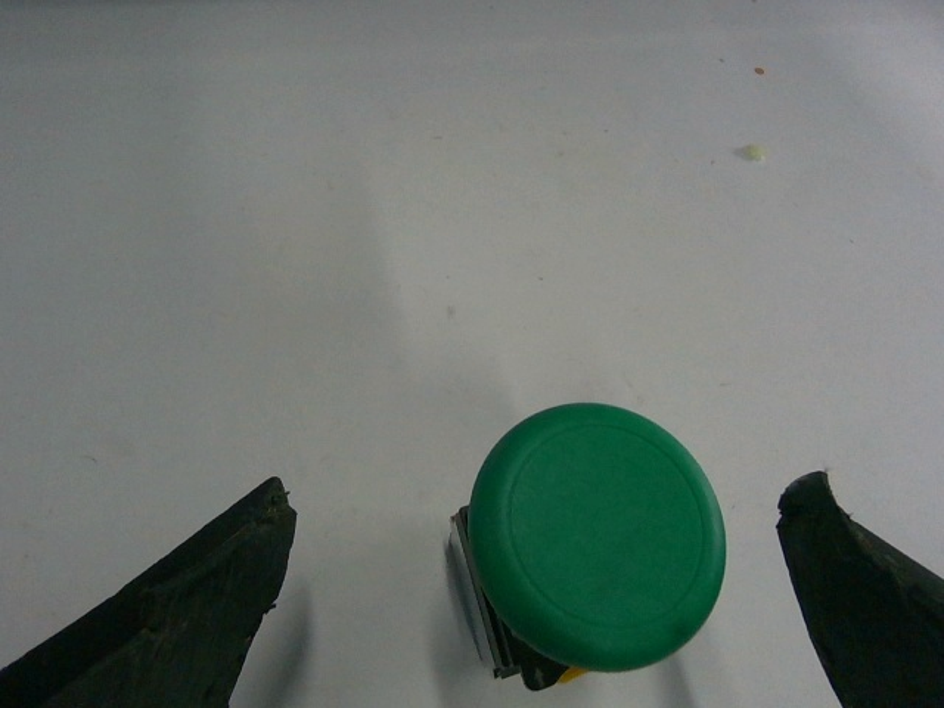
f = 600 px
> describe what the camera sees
Two dark, worn gripper fingers sit on either side of a round green push-button-like object on a pale surface with a few small specks.
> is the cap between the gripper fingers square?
No, it's round.
> Check the distance from my fingertips to the green button @ (598,536).
approximately 1.9 centimetres
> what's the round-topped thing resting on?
It's resting on a pale, flat surface.
